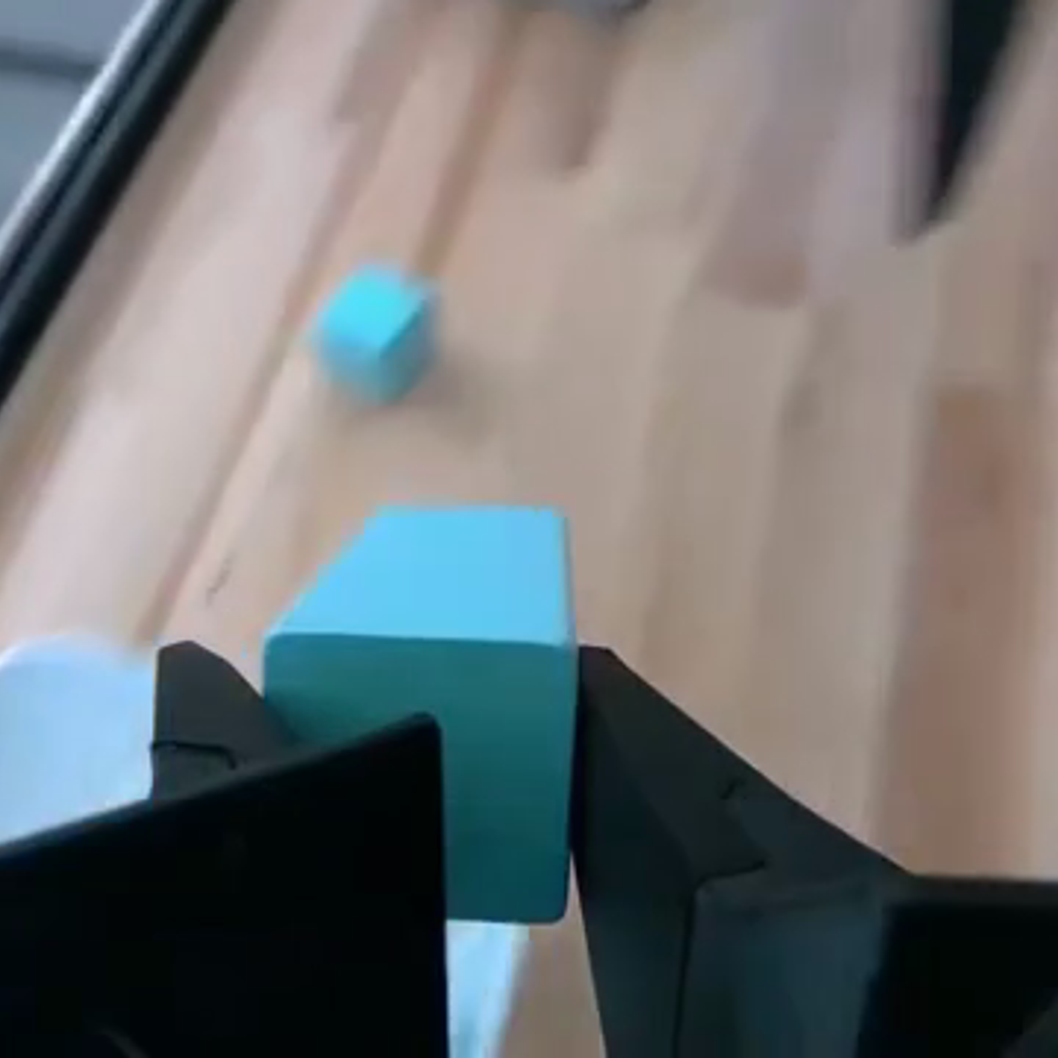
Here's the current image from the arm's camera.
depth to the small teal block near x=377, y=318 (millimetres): 318
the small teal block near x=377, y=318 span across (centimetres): 4
